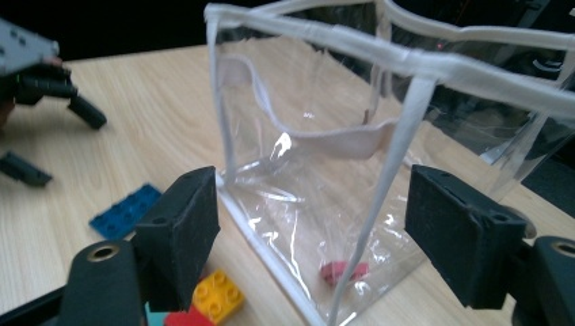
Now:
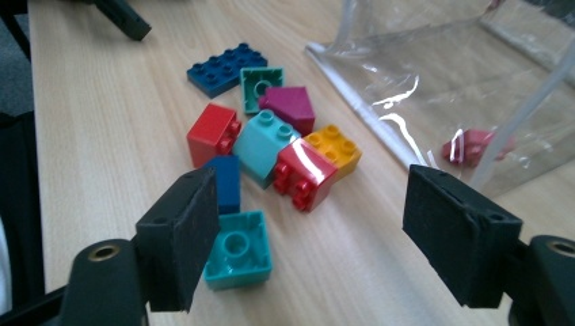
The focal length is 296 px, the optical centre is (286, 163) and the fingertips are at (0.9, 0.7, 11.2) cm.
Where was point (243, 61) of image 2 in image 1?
[145, 205]
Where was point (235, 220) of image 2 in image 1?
out of view
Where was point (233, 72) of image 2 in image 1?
[135, 218]
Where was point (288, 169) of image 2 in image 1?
out of view
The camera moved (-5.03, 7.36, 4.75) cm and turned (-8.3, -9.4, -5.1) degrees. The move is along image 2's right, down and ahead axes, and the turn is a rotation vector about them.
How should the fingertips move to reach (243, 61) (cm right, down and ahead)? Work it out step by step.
Match in image 1: (145, 205)
Lens distortion: small
Without the rotation = (145, 205) rotated by (8.3, 9.4, 5.1) degrees = (200, 151)
Shift in y = 151 - 61 = 90 px
Pixels from centre = 151 - 163 = -12 px
Depth = (focal length * move down - pixels from centre * move ahead) / shift = (296 * 7.36 - (-12) * 4.75) / 90 = (2178.56 - (-57)) / 90 = 2235.56 / 90 = 24.8 cm
Right of the camera = (x - centre x) * depth / focal length = (243 - 286) * 24.8 / 296 = -3.6 cm
Down from the camera = (y - centre y) * depth / focal length = (61 - 163) * 24.8 / 296 = -8.5 cm
Offset = (right, down, depth) - fingertips = (-3.6, -8.5, 24.8) - (0.9, 0.7, 11.2) = (-4.5, -9.2, 13.6) cm
Would closing now pinch that exact spot? no
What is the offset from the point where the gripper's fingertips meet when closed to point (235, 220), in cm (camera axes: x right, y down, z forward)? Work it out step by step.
Match in image 1: out of view, so can't triangulate
Depth by eye ~ 15.5 cm
Right of the camera = (x - centre x) * depth / focal length = (235 - 286) * 15.5 / 296 = -2.7 cm
Down from the camera = (y - centre y) * depth / focal length = (220 - 163) * 15.5 / 296 = 3.0 cm
Offset = (right, down, depth) - fingertips = (-2.7, 3.0, 15.5) - (0.9, 0.7, 11.2) = (-3.6, 2.3, 4.3) cm
Would closing now pinch that exact spot? no
